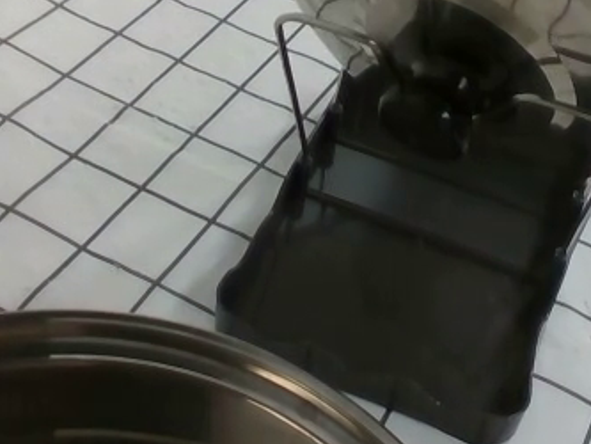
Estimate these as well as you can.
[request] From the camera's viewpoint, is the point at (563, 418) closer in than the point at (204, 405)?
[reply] No
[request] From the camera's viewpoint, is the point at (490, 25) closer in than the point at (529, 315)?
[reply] Yes
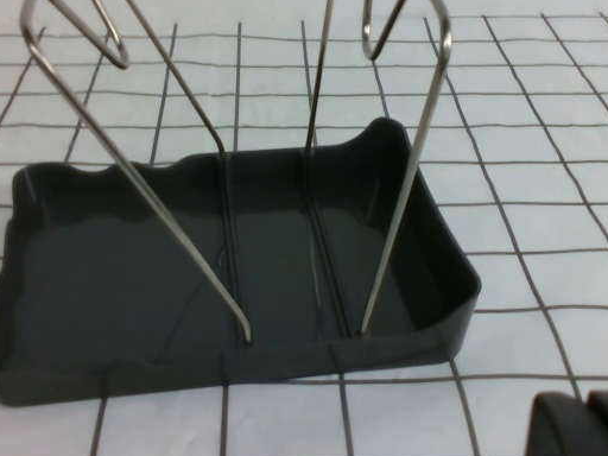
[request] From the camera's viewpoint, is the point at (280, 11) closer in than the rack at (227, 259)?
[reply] No
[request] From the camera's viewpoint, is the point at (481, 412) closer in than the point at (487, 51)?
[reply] Yes
